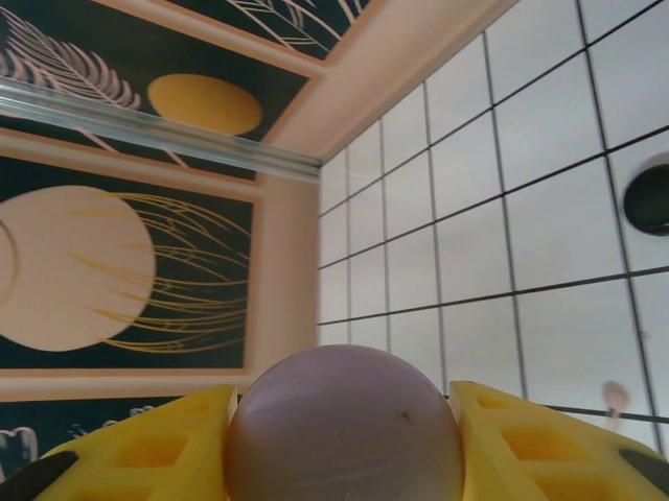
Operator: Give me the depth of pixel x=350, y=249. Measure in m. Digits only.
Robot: 0.665
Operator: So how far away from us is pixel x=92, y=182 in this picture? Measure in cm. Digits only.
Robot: 66.7
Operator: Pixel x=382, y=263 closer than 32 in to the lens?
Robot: yes
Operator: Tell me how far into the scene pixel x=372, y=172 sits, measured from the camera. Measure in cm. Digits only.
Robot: 63.5
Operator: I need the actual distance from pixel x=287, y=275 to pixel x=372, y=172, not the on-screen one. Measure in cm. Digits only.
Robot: 27.3
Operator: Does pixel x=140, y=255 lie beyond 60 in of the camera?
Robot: no
